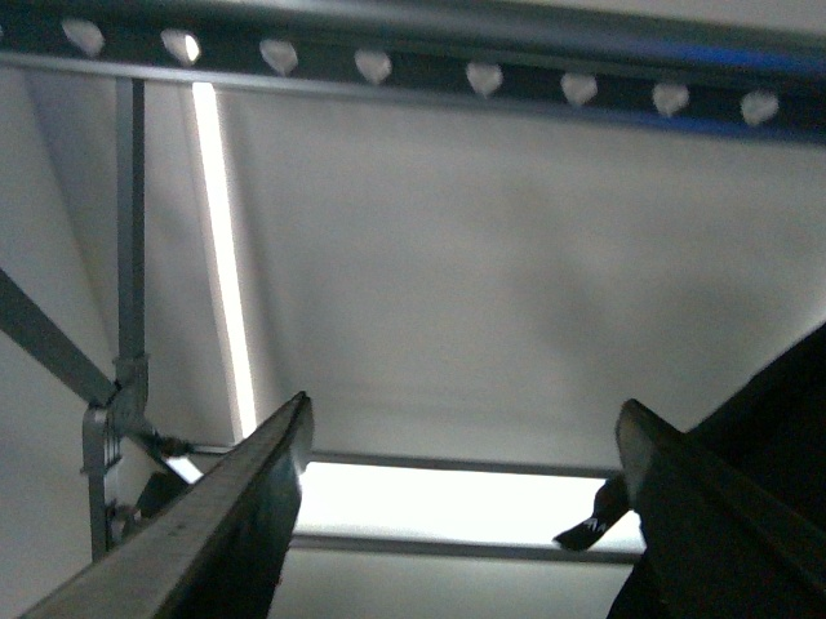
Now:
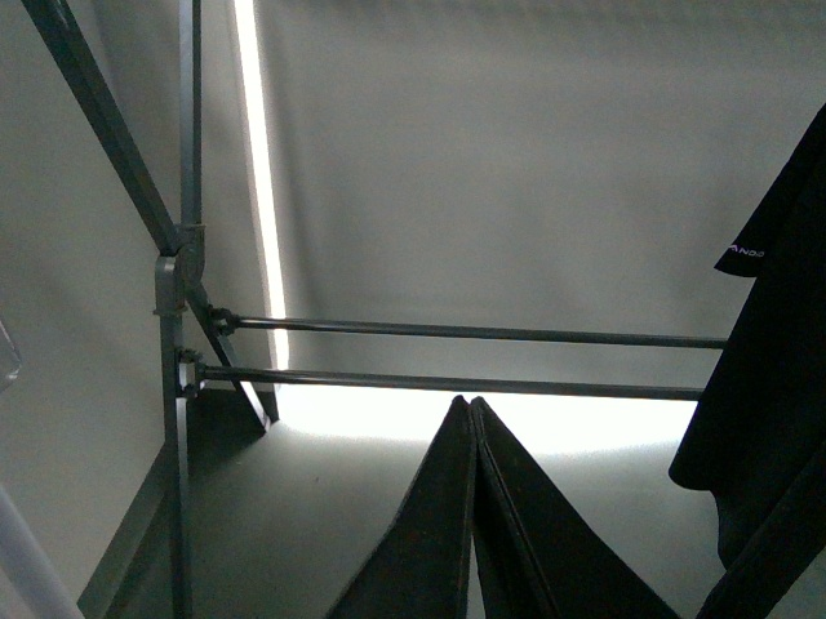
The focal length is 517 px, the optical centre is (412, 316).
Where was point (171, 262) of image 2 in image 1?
[101, 413]
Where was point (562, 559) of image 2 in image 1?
on the gripper
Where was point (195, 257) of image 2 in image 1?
[135, 395]
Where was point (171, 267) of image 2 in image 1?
[102, 418]
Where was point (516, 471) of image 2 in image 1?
on the gripper
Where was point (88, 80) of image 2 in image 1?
out of view
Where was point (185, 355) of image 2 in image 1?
[117, 513]
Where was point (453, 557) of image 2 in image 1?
on the gripper
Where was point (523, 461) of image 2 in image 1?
on the gripper
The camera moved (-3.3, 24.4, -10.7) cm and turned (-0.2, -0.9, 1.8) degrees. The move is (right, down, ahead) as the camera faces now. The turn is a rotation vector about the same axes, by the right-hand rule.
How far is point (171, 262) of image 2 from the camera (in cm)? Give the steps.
In image 1: (101, 413)
Lens distortion: small
Corrected for the turn = (101, 413) rotated by (0.2, 0.9, -1.8) degrees = (115, 420)
Shift in y = 420 - 262 = 158 px
Pixels from centre = 420 - 316 = 104 px
Depth = (focal length · move down - pixels from centre · move ahead) / shift = (517 · 24.4 - 104 · (-10.7)) / 158 = (12614.8 - (-1112.8)) / 158 = 13727.6 / 158 = 86.9 cm
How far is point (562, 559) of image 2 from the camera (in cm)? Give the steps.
In image 1: it moves with the camera, so can't triangulate
Depth ≈ 6.2 cm
